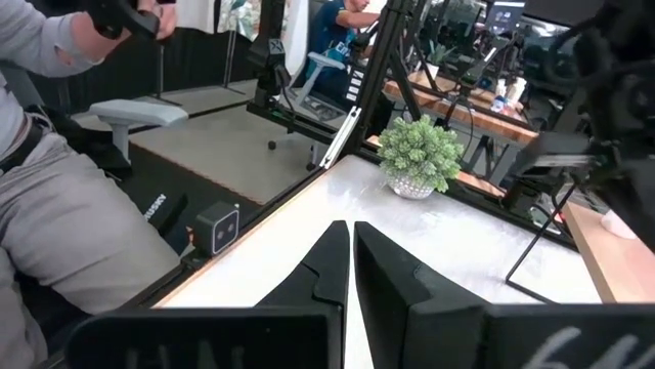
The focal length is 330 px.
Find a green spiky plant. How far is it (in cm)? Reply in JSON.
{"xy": [420, 152], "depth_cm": 55.5}
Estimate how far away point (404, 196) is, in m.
0.619
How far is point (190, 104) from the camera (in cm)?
325.4
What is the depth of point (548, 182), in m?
0.616
